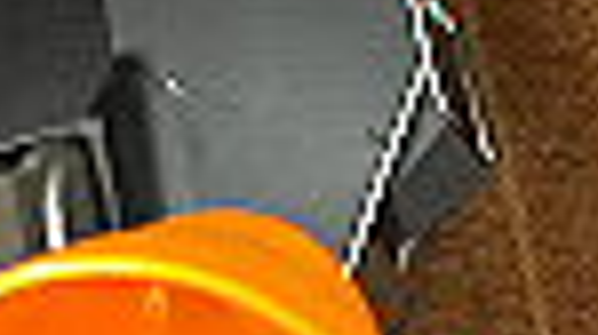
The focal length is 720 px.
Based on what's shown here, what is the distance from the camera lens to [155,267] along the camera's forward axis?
124mm

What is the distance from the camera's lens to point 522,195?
2.383 ft

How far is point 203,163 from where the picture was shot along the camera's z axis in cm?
50.5

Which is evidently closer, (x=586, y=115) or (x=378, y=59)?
(x=378, y=59)

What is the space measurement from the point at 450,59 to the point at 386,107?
0.193 feet

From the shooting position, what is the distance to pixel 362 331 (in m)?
0.132

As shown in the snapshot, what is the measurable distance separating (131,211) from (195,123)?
0.259ft

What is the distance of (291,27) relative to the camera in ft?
1.601

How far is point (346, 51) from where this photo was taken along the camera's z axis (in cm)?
47.5

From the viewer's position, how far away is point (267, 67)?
49.2 cm

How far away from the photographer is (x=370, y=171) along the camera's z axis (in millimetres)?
468

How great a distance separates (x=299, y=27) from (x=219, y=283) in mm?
386

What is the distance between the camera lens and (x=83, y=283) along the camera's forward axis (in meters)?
0.141

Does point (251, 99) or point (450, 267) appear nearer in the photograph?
point (251, 99)

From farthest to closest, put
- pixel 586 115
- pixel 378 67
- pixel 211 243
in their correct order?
pixel 586 115 → pixel 378 67 → pixel 211 243

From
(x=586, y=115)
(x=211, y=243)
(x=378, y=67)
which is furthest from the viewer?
(x=586, y=115)

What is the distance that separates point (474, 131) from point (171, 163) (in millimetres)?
213

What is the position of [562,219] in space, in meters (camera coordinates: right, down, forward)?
(0.255, 0.050, 0.717)

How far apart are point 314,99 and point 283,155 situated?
0.043 metres

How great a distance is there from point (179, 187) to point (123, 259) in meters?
0.390

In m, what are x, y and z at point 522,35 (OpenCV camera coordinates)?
(0.222, -0.132, 0.722)

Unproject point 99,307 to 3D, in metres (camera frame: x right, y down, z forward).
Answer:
(-0.042, 0.029, 0.151)

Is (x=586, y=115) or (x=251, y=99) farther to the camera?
(x=586, y=115)
